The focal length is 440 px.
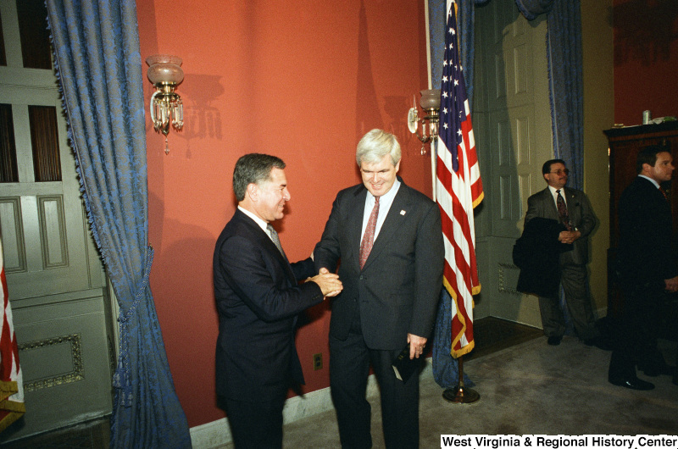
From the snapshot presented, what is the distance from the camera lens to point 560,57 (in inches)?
180

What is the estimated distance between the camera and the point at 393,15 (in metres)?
3.52

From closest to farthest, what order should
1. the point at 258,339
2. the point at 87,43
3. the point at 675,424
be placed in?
the point at 258,339, the point at 87,43, the point at 675,424

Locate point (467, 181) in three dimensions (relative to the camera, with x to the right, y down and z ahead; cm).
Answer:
(94, -31, 320)

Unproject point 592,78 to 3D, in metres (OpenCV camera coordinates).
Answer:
(2.87, -1.65, 4.95)

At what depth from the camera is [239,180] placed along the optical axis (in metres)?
1.98

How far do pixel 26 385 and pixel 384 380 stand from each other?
248 centimetres

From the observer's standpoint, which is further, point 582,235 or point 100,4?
point 582,235

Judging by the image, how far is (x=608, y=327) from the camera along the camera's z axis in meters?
4.54

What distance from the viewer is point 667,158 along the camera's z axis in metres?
3.38

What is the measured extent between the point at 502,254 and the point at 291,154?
3.25 m

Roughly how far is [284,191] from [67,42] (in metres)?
1.45

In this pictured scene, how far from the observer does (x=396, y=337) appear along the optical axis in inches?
86.5

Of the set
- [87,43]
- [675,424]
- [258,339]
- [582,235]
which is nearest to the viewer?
[258,339]

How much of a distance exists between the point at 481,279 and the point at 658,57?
3.05 metres

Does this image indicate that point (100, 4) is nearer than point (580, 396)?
Yes

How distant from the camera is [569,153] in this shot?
4.64m

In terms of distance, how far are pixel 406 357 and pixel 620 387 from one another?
7.58ft

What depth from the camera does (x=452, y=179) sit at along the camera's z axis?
10.4 feet

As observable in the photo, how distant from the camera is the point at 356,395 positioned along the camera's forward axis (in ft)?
7.67

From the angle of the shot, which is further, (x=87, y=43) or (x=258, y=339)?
(x=87, y=43)

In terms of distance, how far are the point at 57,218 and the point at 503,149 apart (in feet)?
14.8

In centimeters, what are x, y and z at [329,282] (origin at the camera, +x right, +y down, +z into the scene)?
(-5, 28, 211)
